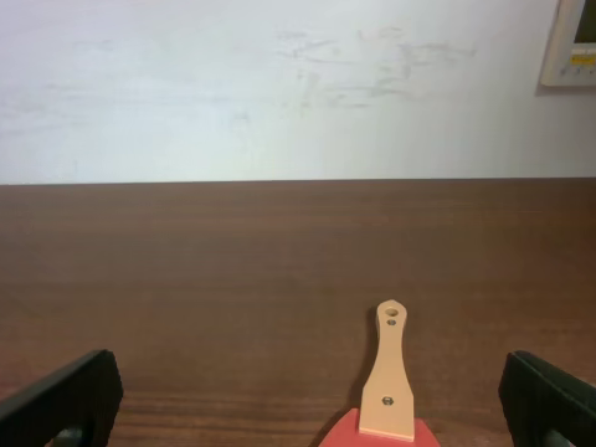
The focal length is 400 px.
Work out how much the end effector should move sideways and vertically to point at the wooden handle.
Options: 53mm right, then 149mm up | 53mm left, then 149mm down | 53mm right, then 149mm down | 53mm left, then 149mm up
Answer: 53mm right, then 149mm down
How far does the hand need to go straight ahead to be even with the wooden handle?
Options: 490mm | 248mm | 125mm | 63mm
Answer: 125mm
